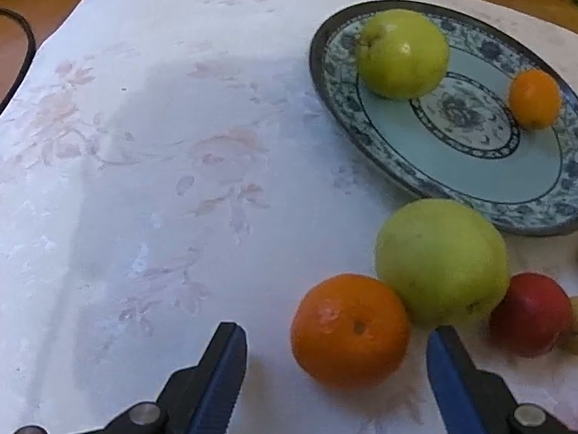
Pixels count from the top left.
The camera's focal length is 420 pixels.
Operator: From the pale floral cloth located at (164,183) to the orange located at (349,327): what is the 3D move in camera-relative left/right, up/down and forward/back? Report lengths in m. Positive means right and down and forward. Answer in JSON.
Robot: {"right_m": 0.072, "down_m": 0.045, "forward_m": -0.042}
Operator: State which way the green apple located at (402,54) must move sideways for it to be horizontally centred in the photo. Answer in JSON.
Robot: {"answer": "left"}
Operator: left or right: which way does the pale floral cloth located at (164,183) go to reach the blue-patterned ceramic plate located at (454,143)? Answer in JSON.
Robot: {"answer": "right"}
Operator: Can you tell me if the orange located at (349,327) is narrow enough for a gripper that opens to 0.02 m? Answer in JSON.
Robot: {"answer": false}
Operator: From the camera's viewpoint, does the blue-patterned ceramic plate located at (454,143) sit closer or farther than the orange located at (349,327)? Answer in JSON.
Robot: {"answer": "farther"}
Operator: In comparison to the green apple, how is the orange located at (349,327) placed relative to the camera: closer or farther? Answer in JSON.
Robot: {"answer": "closer"}
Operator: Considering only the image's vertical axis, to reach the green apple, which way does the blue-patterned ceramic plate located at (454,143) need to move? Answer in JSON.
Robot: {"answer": "up"}
